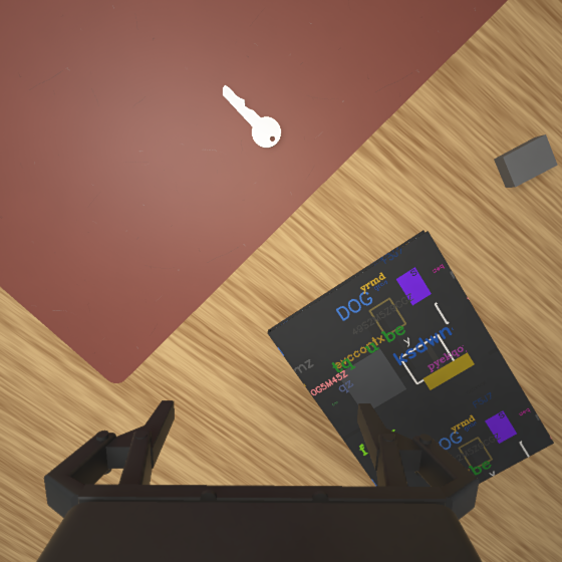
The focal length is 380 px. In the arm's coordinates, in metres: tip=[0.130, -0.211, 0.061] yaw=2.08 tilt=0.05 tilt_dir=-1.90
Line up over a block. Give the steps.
Block: at (526, 162)
Where the gripper would land: (273, 333)
Error right in the picture ≈ 0.170 m
Error up in the picture ≈ 0.128 m
Picture right, in the arm's axes = (cos(yaw), sin(yaw)) = (cos(2.08), sin(2.08)) = (-0.487, 0.873)
Picture up, in the arm's axes = (-sin(yaw), cos(yaw)) = (-0.873, -0.487)
Move = error right * picture right + error up * picture up = 0.170 * (-0.487, 0.873) + 0.128 * (-0.873, -0.487) = (-0.195, 0.086) m
New position = tip + move = (0.130, -0.211) + (-0.195, 0.086) = (-0.065, -0.125) m
Length of the move = sqrt((-0.195)^2 + 0.086^2) = 0.213 m
Lined up already (within 0.02 m)? 0.213 >= 0.02, so no
